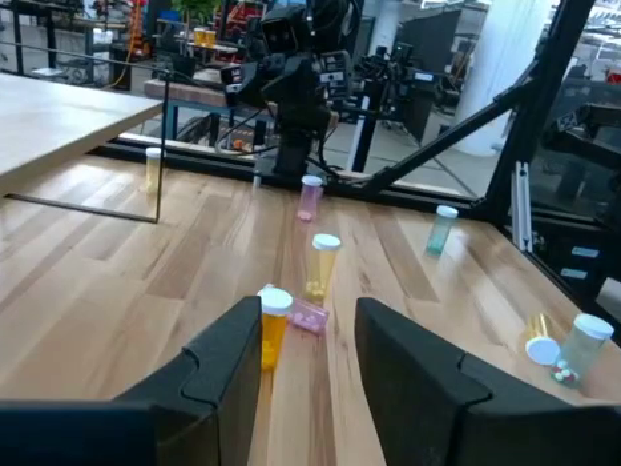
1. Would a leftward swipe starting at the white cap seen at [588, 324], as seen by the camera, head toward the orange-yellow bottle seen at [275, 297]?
yes
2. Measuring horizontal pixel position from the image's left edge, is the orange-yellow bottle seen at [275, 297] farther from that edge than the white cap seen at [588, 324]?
no
